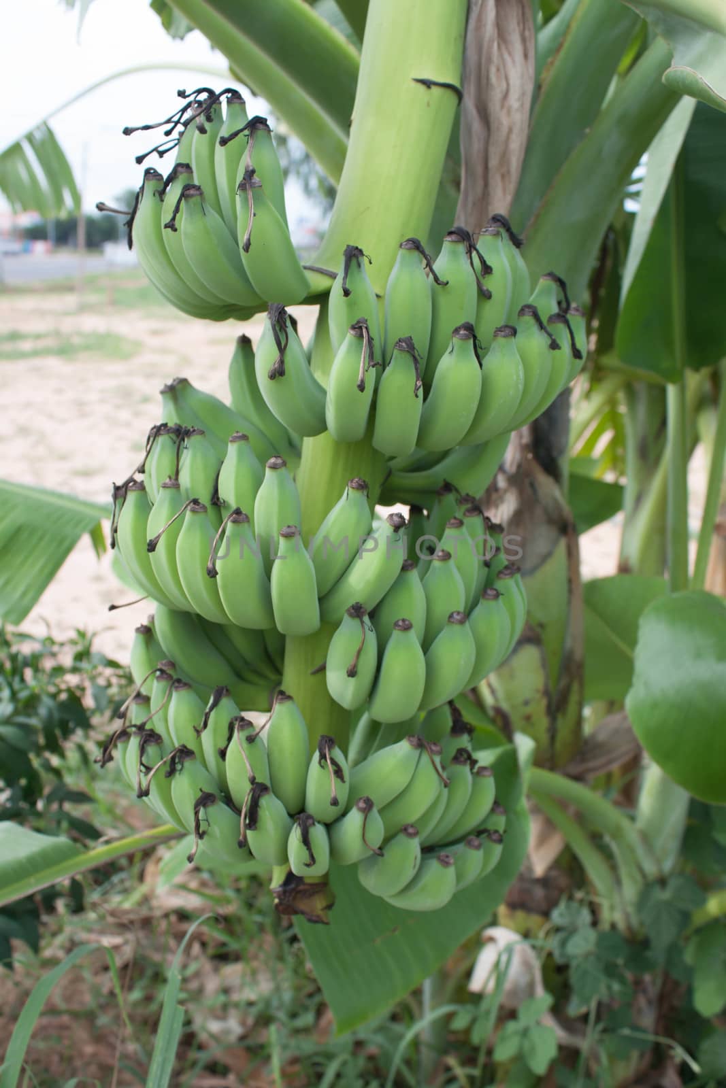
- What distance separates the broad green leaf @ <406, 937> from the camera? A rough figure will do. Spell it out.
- Ninety-seven centimetres.
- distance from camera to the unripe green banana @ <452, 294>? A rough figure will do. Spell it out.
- Seventy-seven centimetres.
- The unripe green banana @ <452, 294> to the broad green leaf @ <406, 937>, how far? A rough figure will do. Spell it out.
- Fifty-one centimetres.
